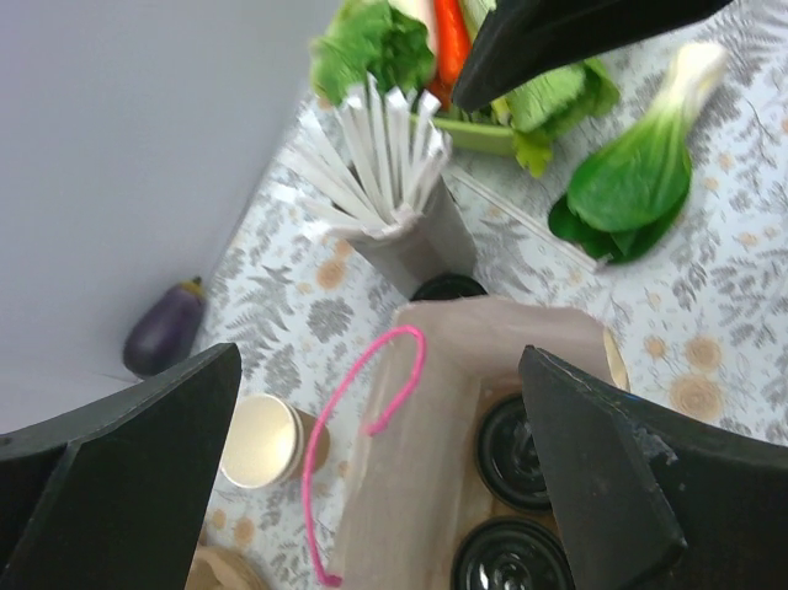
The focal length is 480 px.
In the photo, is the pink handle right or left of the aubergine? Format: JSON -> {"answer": "right"}
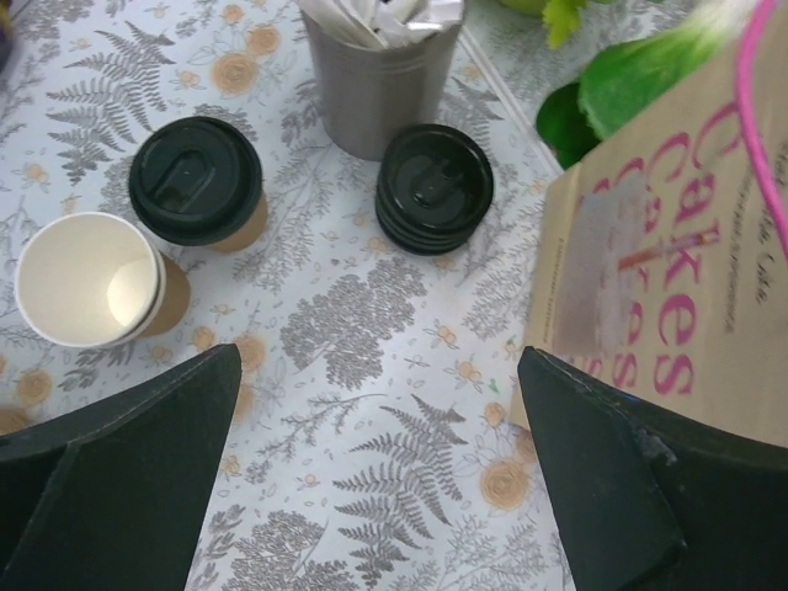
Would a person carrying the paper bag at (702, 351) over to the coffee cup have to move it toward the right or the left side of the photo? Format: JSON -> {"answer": "left"}
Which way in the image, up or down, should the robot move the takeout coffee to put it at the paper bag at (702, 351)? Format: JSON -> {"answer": "down"}
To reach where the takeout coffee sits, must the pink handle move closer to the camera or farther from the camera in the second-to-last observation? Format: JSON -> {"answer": "farther"}
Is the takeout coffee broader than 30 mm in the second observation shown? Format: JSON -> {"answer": true}
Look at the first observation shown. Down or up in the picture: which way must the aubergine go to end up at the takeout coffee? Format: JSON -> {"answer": "down"}
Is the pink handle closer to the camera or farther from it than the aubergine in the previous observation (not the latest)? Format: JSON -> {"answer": "closer"}
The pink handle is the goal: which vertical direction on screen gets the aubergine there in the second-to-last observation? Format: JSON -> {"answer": "down"}
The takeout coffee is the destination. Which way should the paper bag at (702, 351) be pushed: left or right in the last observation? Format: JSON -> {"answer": "left"}
